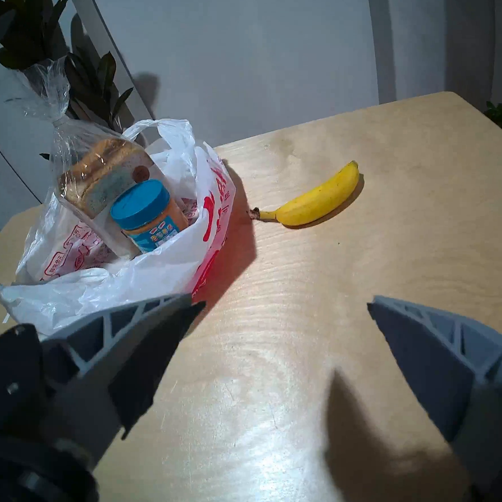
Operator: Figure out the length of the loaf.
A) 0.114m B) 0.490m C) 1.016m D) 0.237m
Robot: A
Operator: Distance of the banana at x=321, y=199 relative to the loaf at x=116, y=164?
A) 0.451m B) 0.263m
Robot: B
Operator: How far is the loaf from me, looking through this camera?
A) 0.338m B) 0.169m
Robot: A
